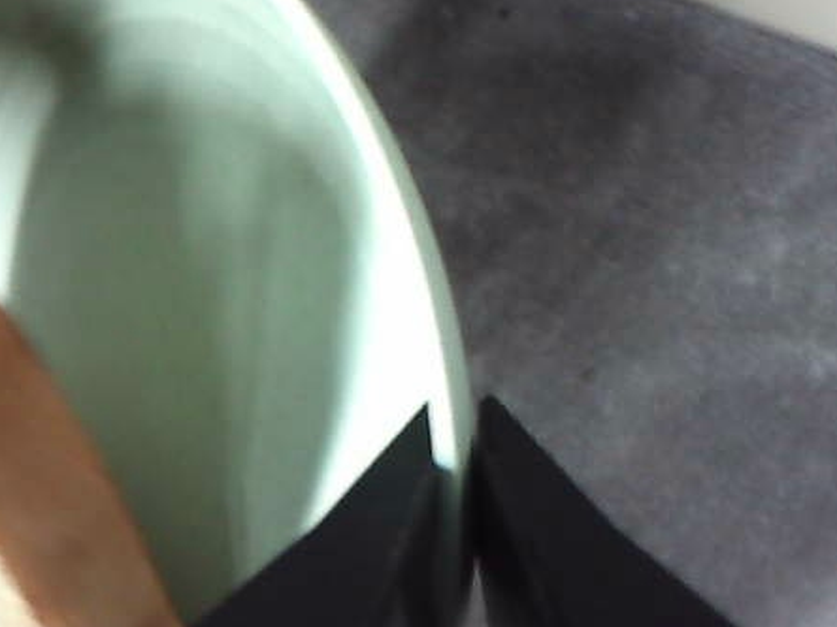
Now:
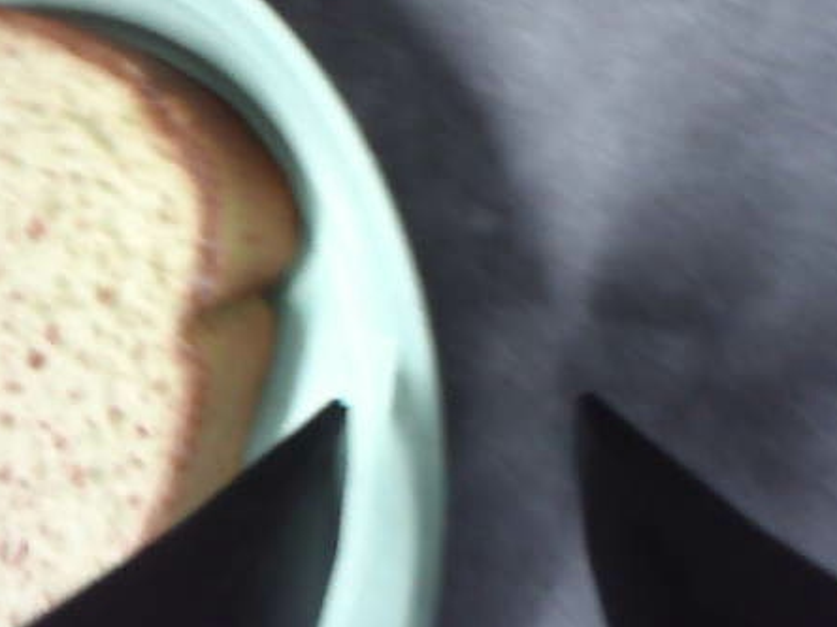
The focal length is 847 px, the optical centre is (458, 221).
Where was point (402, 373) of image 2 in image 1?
moved
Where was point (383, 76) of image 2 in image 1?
[686, 181]
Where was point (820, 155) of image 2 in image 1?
out of view
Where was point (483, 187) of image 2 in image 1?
[747, 256]
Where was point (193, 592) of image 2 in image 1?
on the gripper
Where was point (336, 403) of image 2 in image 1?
on the gripper
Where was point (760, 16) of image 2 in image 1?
out of view
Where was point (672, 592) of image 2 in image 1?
on the gripper
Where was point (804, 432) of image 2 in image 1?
out of view
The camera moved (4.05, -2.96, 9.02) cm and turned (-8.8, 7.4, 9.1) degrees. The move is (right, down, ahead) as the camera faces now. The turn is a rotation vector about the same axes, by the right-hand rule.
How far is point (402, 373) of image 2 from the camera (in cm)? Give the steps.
In image 1: it moved, so can't triangulate
Estimated depth ≈ 12.7 cm
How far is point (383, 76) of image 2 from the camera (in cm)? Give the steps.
In image 1: (686, 181)
Lens distortion: small
With the camera's turn undone = (686, 181) rotated by (8.8, -7.4, -9.1) degrees = (557, 25)
Parallax in x = 557 - 383 = 174 px
Pixels from centre = 557 - 458 = 99 px
Depth = (focal length * move right - pixels from centre * move ahead) / parallax = (847 * 4.05 - 99 * 9.02) / 174 = (3430.35 - 892.98) / 174 = 2537.37 / 174 = 14.6 cm
